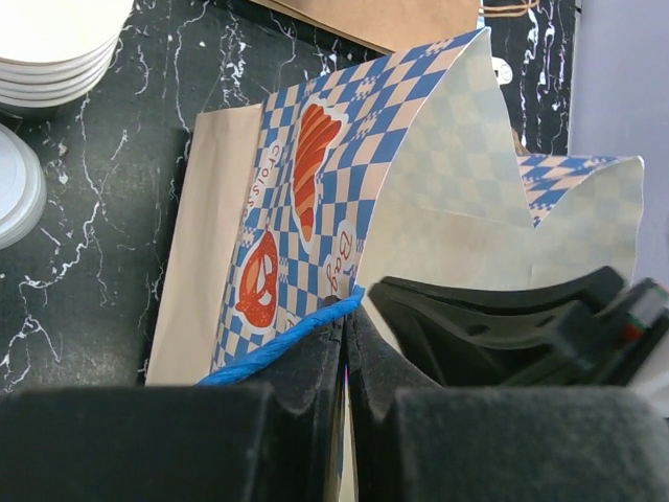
**Question:** what depth is the point at (36, 336) at
I need it in cm.
**Answer:** About 34.2 cm.

**Question:** I'm trying to tell which is farther from the camera, the point at (141, 199) or the point at (661, 194).
**Answer:** The point at (661, 194) lies farther out.

**Question:** Work out how far the point at (568, 271) is from the camera's viewpoint. I need it in cm.
**Answer:** Looks like 22.7 cm.

**Question:** Which is nearer in depth, the point at (153, 163) or the point at (489, 322)?
**Answer:** Looks like the point at (489, 322).

**Question:** Find out if the point at (144, 333) is farther than 20 cm from the camera
Answer yes or no.
**Answer:** Yes

**Question:** Taking depth into account, what's the distance between the point at (489, 322) and the point at (568, 271)? I need it in cm.
**Answer:** roughly 7.8 cm

**Question:** Give an estimate of the distance between the point at (144, 333) and the point at (36, 336). I need it in cm.
**Answer:** roughly 7.6 cm

